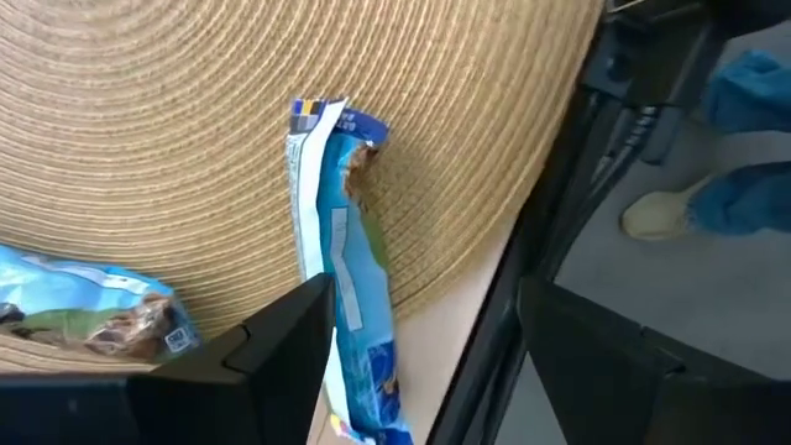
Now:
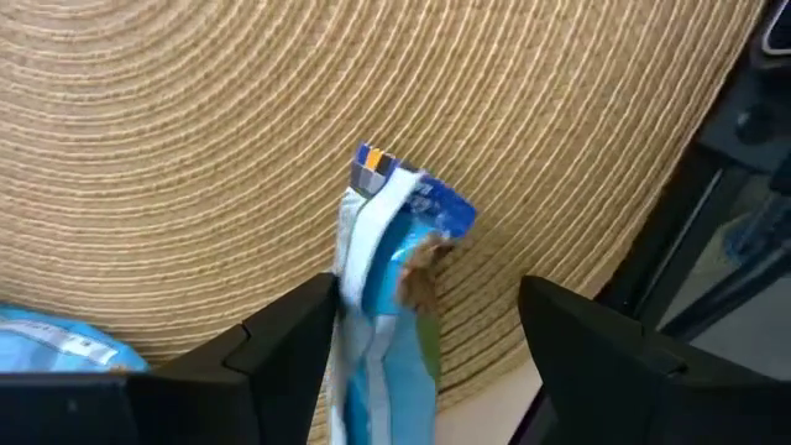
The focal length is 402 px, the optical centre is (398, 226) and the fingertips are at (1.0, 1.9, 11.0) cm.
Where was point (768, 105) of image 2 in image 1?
[624, 51]
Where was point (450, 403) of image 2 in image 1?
[402, 316]
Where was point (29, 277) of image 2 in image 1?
[69, 233]
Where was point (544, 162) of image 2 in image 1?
[465, 103]
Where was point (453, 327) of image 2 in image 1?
[398, 254]
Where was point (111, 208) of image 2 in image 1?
[134, 170]
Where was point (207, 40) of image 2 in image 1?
[203, 31]
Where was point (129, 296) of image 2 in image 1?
[155, 241]
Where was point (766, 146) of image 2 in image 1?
[629, 82]
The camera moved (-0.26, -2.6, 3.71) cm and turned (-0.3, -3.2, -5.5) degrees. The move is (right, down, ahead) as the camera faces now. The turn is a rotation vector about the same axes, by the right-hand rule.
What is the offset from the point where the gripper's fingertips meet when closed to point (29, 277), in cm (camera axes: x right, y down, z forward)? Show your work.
Match in image 1: (69, 233)
Lens distortion: small
Without the rotation = (69, 233) rotated by (0.3, 3.2, 5.5) degrees = (106, 201)
Parallax in x = 106 - 29 = 77 px
Pixels from centre = 106 - 398 = -292 px
Depth = (focal length * move right - pixels from centre * move ahead) / parallax = (402 * (-0.26) - (-292) * 3.71) / 77 = (-104.52 - (-1083.32)) / 77 = 978.8 / 77 = 12.7 cm
Right of the camera ≈ -11.9 cm
Down from the camera ≈ 1.6 cm
From the fingertips = (right, down, depth) - fingertips = (-11.9, 1.6, 12.7) - (1.0, 1.9, 11.0) = (-12.9, -0.3, 1.7) cm
Between the fingers? no
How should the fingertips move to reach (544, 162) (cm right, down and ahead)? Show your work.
Match in image 1: (465, 103)
Lens distortion: small
Without the rotation = (465, 103) rotated by (0.3, 3.2, 5.5) degrees = (500, 107)
Parallax in y = 107 - 162 = -55 px
Pixels from centre = 107 - 226 = -119 px
Depth = (focal length * move down - pixels from centre * move ahead) / parallax = (402 * (-2.6) - (-119) * 3.71) / (-55) = (-1045.2 - (-441.49)) / (-55) = -603.71 / (-55) = 11.0 cm
Right of the camera = (x - centre x) * depth / focal length = (544 - 398) * 11.0 / 402 = 4.0 cm
Down from the camera = (y - centre y) * depth / focal length = (162 - 226) * 11.0 / 402 = -1.8 cm
From the fingertips = (right, down, depth) - fingertips = (4.0, -1.8, 11.0) - (1.0, 1.9, 11.0) = (3.0, -3.7, 0.0) cm
Between the fingers? no
